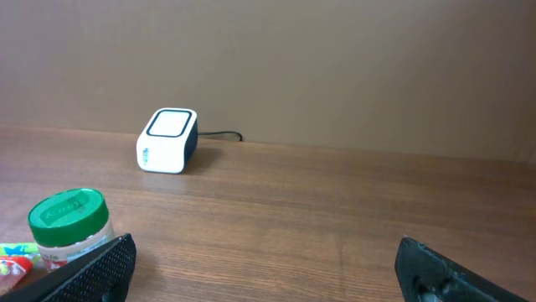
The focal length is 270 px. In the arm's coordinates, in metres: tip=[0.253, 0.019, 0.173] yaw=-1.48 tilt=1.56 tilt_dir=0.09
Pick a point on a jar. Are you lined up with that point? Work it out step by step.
Jar: at (69, 221)
Going straight down, the gripper lands: below the picture
Offset right in the picture ≈ -0.180 m
Offset up in the picture ≈ 0.128 m
Picture right, in the arm's axes = (cos(yaw), sin(yaw)) = (cos(-1.48), sin(-1.48)) = (0.091, -0.996)
Picture up, in the arm's axes = (-sin(yaw), cos(yaw)) = (0.996, 0.091)
Move = offset right × picture right + offset up × picture up = -0.180 × (0.091, -0.996) + 0.128 × (0.996, 0.091) = (0.111, 0.191) m
Goal = tip + move = (0.253, 0.019) + (0.111, 0.191) = (0.364, 0.210) m
Distance to move = √(0.111² + 0.191²) = 0.221 m
Lined up (within 0.02 m)? 0.221 ≥ 0.02, so no
